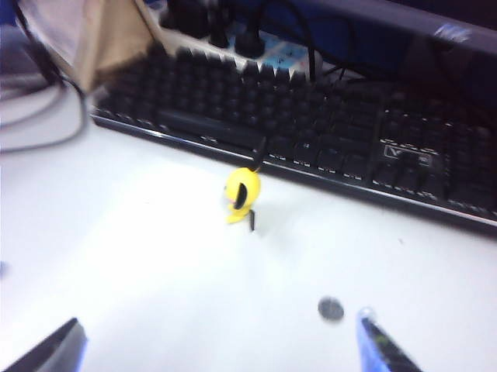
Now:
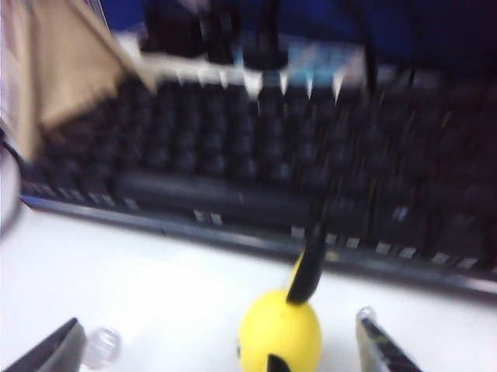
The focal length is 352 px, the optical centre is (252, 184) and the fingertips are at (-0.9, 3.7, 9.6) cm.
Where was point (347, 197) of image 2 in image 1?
[284, 135]
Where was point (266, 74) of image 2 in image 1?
[249, 59]
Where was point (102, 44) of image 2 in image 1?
[143, 20]
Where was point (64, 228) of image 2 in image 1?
[118, 138]
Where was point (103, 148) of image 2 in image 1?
[147, 93]
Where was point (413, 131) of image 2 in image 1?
[324, 108]
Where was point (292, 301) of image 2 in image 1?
[251, 169]
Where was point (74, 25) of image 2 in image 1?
[127, 5]
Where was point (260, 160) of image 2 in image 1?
[241, 112]
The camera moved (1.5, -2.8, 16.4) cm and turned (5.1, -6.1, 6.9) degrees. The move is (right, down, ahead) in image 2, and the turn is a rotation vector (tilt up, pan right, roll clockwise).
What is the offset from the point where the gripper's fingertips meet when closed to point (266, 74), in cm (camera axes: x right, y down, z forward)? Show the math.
Same point in image 1: (249, 59)
Lens distortion: small
Without the rotation = (249, 59) rotated by (-5.1, 6.1, -6.9) degrees = (273, 92)
Shift in y = 92 - 74 = 18 px
Pixels from centre = 92 - 184 = -92 px
Depth = (focal length * move down - pixels from centre * move ahead) / shift = (352 * (-2.8) - (-92) * 16.4) / 18 = (-985.6 - (-1508.8)) / 18 = 523.2 / 18 = 29.1 cm
Right of the camera = (x - centre x) * depth / focal length = (266 - 252) * 29.1 / 352 = 1.2 cm
Down from the camera = (y - centre y) * depth / focal length = (74 - 184) * 29.1 / 352 = -9.1 cm
From the fingertips = (right, down, depth) - fingertips = (1.2, -9.1, 29.1) - (-0.9, 3.7, 9.6) = (2.1, -12.8, 19.5) cm
Between the fingers? no
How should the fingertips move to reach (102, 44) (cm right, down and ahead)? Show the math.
Same point in image 1: (143, 20)
Lens distortion: small
Without the rotation = (143, 20) rotated by (-5.1, 6.1, -6.9) degrees = (170, 72)
Shift in x = 170 - 102 = 68 px
Pixels from centre = 170 - 252 = -82 px
Depth = (focal length * move right - pixels from centre * move ahead) / shift = (352 * 1.5 - (-82) * 16.4) / 68 = (528 - (-1344.8)) / 68 = 1872.8 / 68 = 27.5 cm
Right of the camera = (x - centre x) * depth / focal length = (102 - 252) * 27.5 / 352 = -11.7 cm
Down from the camera = (y - centre y) * depth / focal length = (44 - 184) * 27.5 / 352 = -10.9 cm
From the fingertips = (right, down, depth) - fingertips = (-11.7, -10.9, 27.5) - (-0.9, 3.7, 9.6) = (-10.8, -14.6, 17.9) cm
Between the fingers? no
